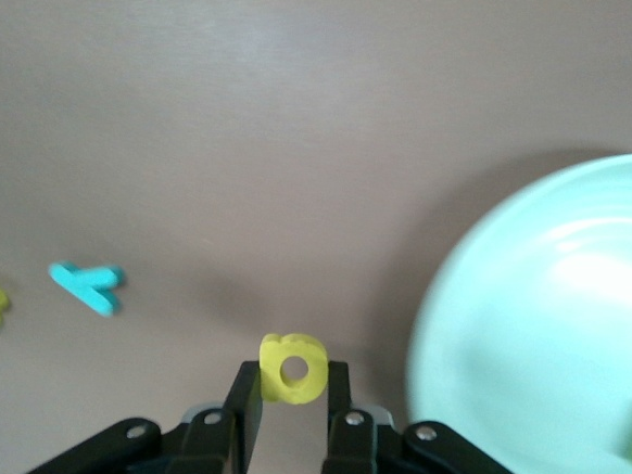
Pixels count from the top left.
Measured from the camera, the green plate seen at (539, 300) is 19.9 centimetres away.
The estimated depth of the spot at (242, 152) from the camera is 20.4 centimetres.
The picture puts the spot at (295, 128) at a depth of 20.2 centimetres.
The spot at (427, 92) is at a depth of 19.6 centimetres.
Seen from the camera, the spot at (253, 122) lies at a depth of 20.2 centimetres.
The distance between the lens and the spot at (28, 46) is 20.3 centimetres.
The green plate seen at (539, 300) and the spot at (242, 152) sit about 16.0 centimetres from each other.
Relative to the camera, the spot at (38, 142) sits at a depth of 20.9 centimetres.
